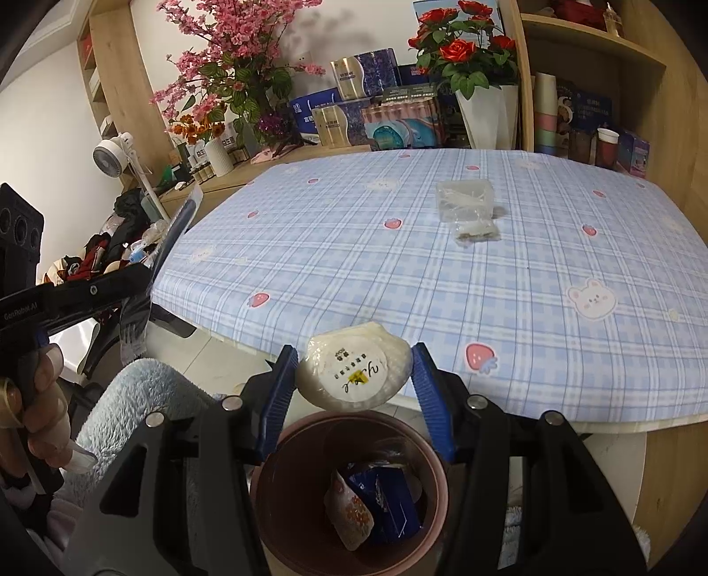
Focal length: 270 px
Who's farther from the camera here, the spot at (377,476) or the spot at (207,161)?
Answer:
Given the spot at (377,476) and the spot at (207,161), the farther one from the lens is the spot at (207,161).
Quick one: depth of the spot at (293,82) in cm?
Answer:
The camera sees the spot at (293,82) at a depth of 96.1 centimetres.
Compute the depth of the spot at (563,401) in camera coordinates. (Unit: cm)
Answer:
The distance between the lens and the spot at (563,401) is 15.6 centimetres.
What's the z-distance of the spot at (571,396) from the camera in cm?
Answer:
The estimated depth of the spot at (571,396) from the camera is 15.4 centimetres.
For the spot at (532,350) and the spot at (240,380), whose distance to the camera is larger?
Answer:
Comparing the spot at (240,380) and the spot at (532,350), the more distant object is the spot at (240,380).
